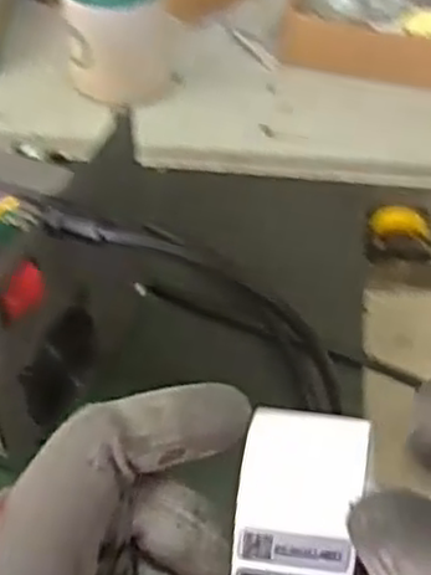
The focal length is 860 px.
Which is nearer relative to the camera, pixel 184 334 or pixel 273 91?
pixel 184 334

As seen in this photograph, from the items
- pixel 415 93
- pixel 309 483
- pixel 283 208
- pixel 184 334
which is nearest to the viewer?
pixel 309 483

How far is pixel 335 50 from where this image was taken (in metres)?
0.798

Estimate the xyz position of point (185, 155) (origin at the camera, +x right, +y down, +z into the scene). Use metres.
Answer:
(-0.025, -0.112, 0.726)

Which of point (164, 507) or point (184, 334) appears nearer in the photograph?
point (164, 507)

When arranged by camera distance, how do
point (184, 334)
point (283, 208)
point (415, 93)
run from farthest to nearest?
1. point (415, 93)
2. point (283, 208)
3. point (184, 334)

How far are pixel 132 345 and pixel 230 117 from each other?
0.280 m

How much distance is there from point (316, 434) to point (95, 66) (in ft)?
1.954

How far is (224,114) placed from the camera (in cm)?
76.8

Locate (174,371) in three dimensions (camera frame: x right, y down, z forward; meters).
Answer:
(-0.027, 0.056, 0.580)

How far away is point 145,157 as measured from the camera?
72.7cm

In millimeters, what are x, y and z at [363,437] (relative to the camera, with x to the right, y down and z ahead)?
(37, 37, 215)

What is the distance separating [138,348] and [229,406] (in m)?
0.359

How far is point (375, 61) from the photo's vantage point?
794 mm

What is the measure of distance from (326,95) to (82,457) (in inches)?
25.15

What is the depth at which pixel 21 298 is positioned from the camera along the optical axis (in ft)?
1.357

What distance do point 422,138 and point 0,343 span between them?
18.18 inches

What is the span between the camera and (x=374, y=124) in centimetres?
76.2

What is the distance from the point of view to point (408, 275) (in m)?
0.708

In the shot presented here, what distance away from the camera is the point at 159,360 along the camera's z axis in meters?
0.578

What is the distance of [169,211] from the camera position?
0.709 metres

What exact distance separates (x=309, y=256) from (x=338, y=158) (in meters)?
0.097

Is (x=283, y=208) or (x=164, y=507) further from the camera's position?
(x=283, y=208)
